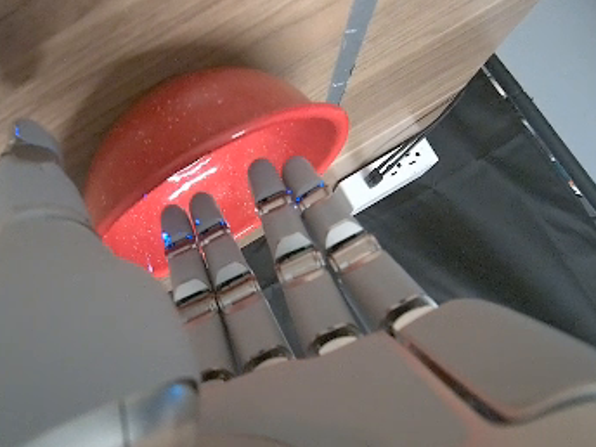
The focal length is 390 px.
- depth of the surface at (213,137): 136 millimeters
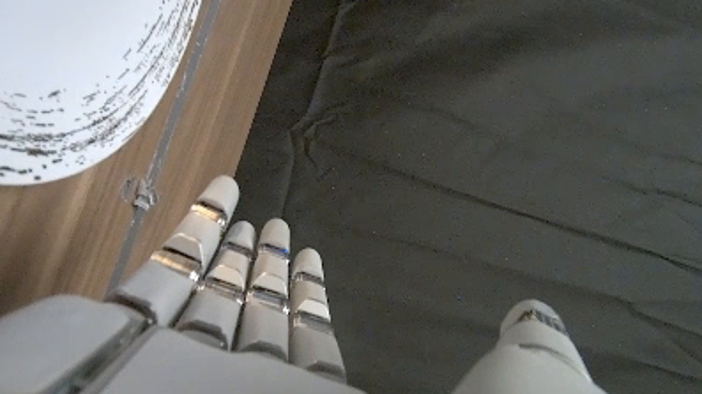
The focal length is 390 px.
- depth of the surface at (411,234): 607 millimeters
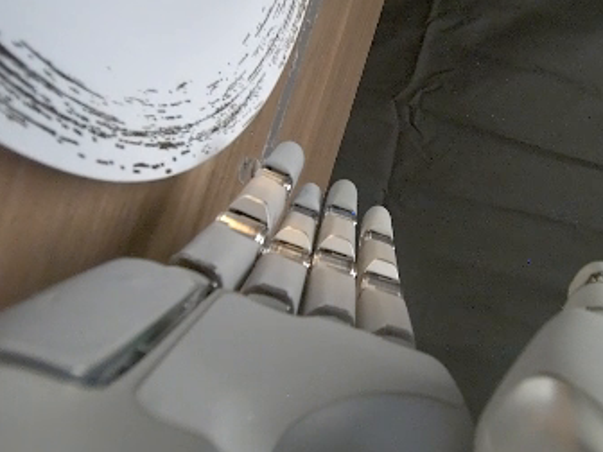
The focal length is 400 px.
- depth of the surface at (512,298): 519 millimeters
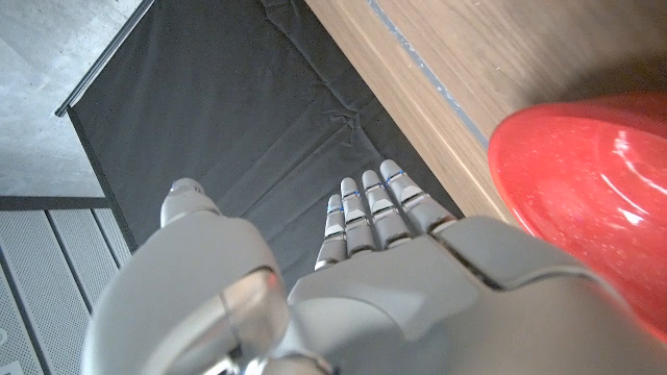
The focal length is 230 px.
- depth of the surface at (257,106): 661 millimeters
